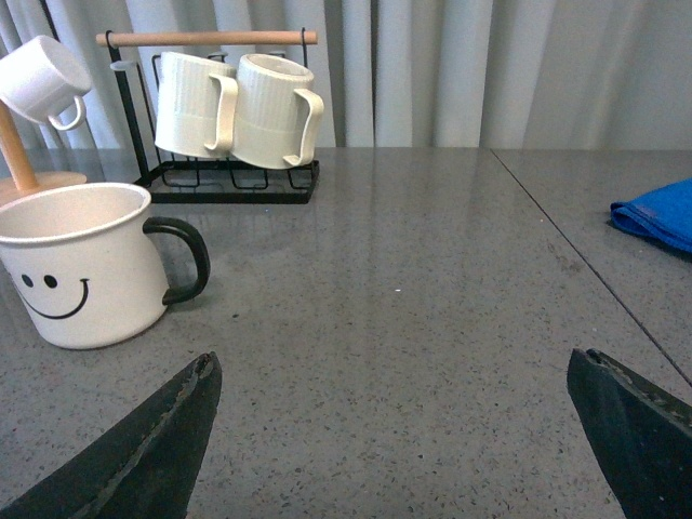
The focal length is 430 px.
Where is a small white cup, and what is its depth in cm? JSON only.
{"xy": [198, 89], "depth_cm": 43.1}
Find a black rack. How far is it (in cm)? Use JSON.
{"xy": [186, 178], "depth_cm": 58.5}
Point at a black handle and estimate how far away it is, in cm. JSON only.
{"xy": [157, 224], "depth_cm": 28.0}
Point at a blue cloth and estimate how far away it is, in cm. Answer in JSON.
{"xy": [660, 215], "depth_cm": 40.6}
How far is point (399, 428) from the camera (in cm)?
23.0
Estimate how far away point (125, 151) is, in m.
0.730
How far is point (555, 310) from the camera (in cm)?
31.8
